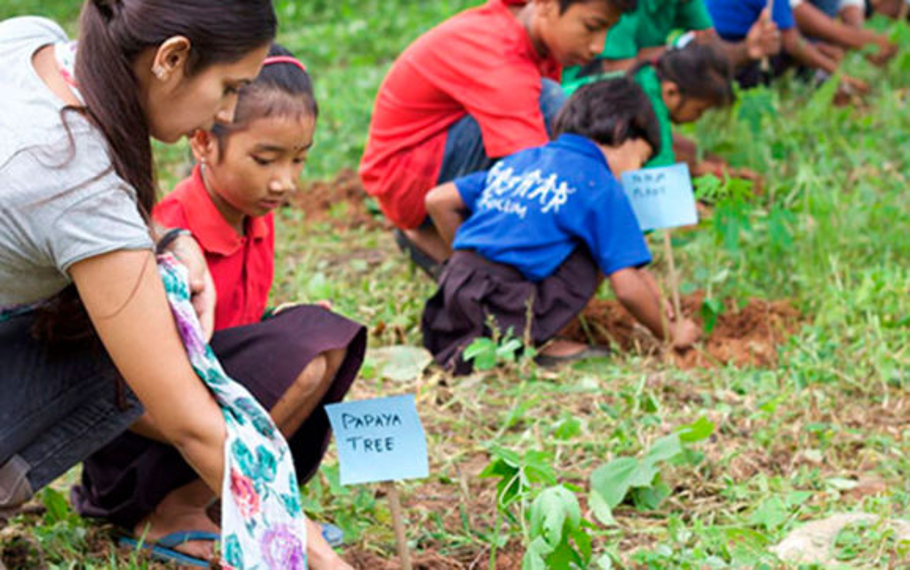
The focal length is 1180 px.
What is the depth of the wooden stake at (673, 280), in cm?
310.7
